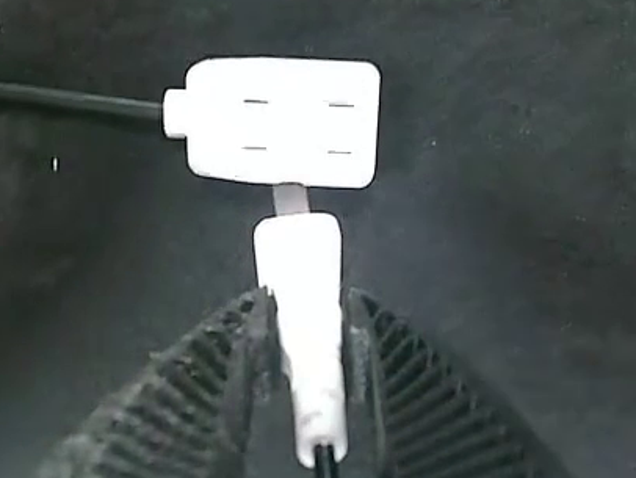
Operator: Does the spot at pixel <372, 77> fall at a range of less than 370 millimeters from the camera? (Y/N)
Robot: Y
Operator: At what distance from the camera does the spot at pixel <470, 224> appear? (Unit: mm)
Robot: 206 millimeters
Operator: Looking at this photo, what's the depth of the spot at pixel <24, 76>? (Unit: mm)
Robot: 197 millimeters
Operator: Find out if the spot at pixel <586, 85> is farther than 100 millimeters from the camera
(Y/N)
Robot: Y
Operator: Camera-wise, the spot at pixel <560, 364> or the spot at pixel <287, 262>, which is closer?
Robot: The spot at pixel <287, 262>
